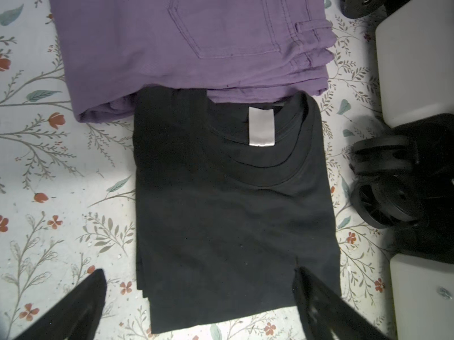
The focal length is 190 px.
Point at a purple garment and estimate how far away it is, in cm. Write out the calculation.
Pixel: (247, 50)
Edge pixels: (63, 60), (330, 60)
Span in pixels = 330 - 63 = 267 px
True span ≈ 32.4 cm
Distance = focal length * true span / span in pixels = 190 * 32.4 / 267 = 23.1 cm
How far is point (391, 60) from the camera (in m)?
0.269
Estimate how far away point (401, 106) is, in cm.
25.5
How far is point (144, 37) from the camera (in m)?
0.202
